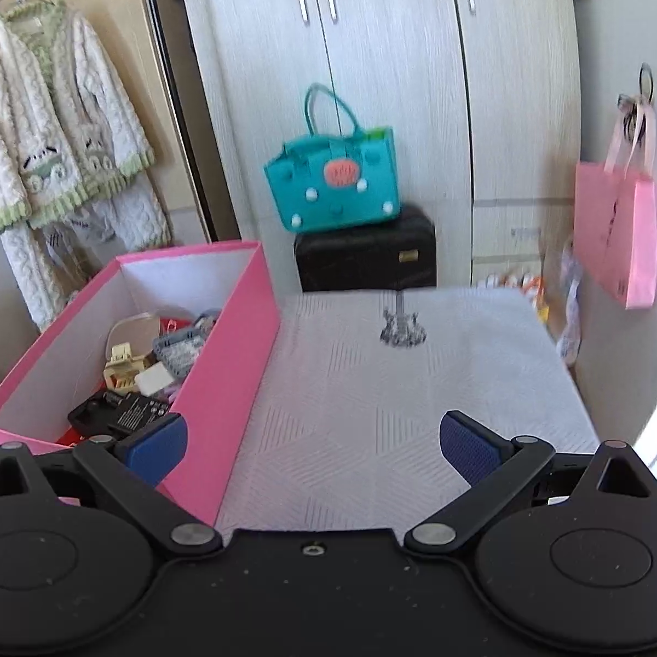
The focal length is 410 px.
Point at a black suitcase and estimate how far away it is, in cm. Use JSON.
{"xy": [365, 254], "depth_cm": 98.7}
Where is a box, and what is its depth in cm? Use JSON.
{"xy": [230, 377], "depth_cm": 34.2}
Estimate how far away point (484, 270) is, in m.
1.22
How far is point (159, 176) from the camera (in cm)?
127.1
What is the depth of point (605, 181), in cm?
71.2
